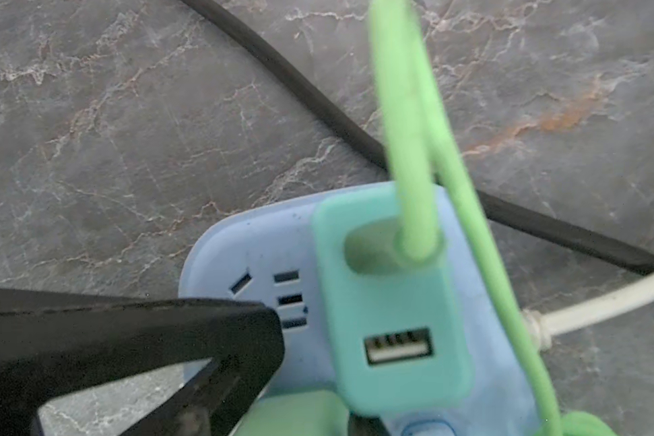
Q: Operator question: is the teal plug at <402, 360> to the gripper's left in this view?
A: no
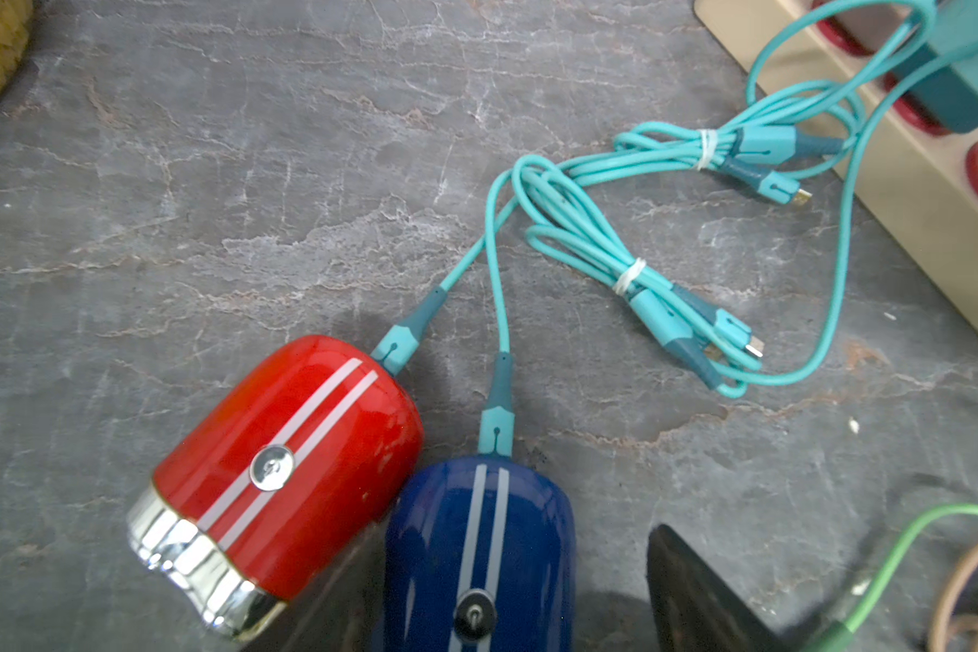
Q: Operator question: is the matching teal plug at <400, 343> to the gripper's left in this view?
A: yes
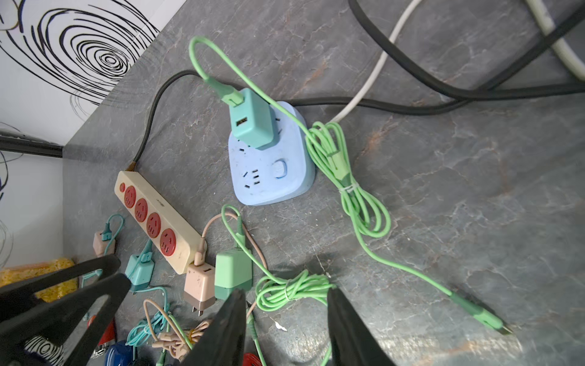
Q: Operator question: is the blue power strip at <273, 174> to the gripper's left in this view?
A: yes
